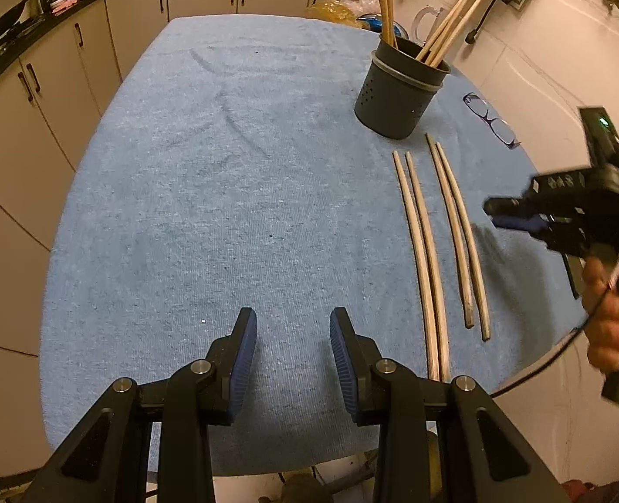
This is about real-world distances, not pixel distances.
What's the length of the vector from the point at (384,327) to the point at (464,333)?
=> 7.5 cm
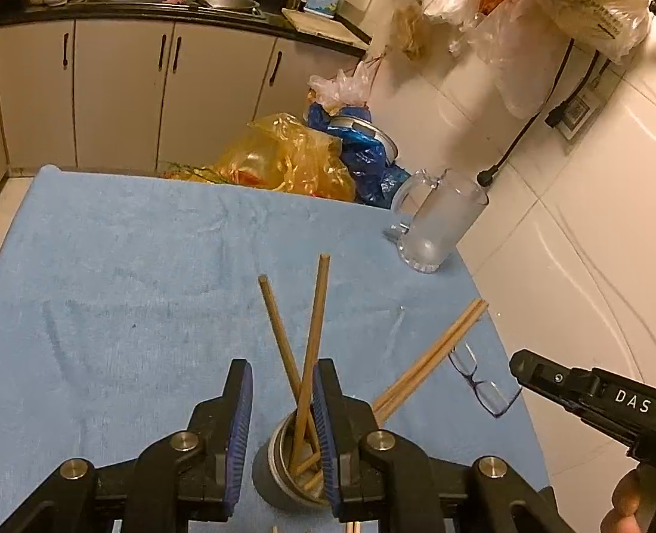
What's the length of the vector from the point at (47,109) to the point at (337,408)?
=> 153.6 cm
